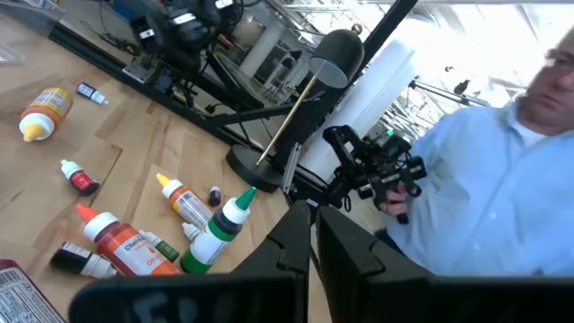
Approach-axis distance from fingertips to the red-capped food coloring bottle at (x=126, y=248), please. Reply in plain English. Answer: The red-capped food coloring bottle at (x=126, y=248) lies ahead of the gripper tips, along the gripper axis, by 79 millimeters.
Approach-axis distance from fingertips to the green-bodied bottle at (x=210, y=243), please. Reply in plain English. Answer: The green-bodied bottle at (x=210, y=243) lies ahead of the gripper tips, along the gripper axis, by 102 millimeters.
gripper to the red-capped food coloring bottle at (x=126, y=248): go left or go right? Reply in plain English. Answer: With respect to the fingers, the red-capped food coloring bottle at (x=126, y=248) is located on the left.
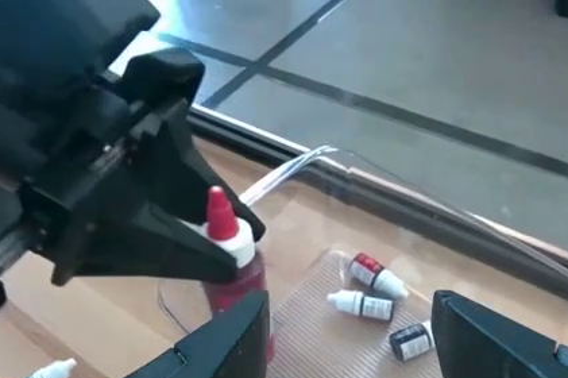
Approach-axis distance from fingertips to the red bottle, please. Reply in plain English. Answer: The red bottle lies ahead of the gripper tips, along the gripper axis, by 107 millimeters.
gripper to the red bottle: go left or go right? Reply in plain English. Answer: With respect to the fingers, the red bottle is located on the left.
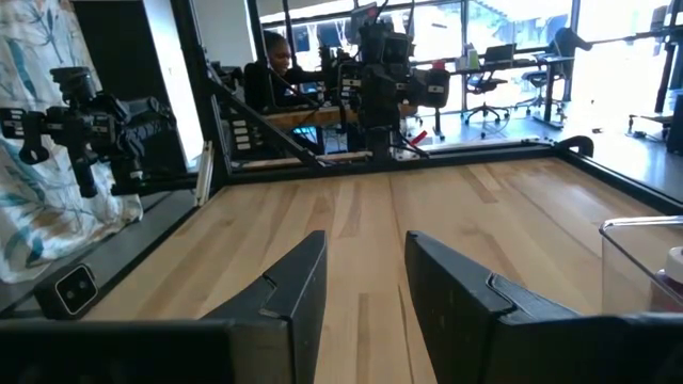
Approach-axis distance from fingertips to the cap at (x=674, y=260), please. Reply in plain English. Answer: The cap at (x=674, y=260) lies ahead of the gripper tips, along the gripper axis, by 94 millimeters.
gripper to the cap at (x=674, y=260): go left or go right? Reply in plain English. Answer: With respect to the fingers, the cap at (x=674, y=260) is located on the right.
